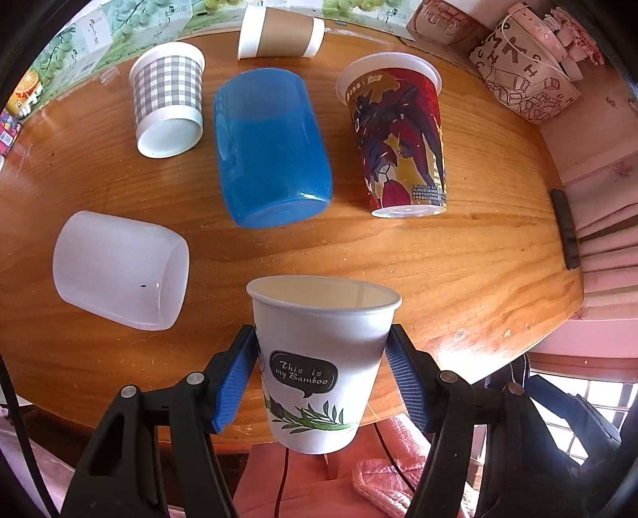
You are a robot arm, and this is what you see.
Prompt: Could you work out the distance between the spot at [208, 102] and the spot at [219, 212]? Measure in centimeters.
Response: Close to 11.9 cm.

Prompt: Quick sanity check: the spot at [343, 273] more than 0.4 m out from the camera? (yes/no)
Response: no

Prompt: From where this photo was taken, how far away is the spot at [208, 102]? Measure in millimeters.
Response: Close to 173 mm.

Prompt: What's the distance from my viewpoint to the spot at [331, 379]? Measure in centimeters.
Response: 8.8 cm from the camera.

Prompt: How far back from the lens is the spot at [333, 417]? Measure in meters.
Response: Close to 0.093 m.

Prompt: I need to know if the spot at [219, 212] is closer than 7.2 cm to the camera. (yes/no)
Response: no

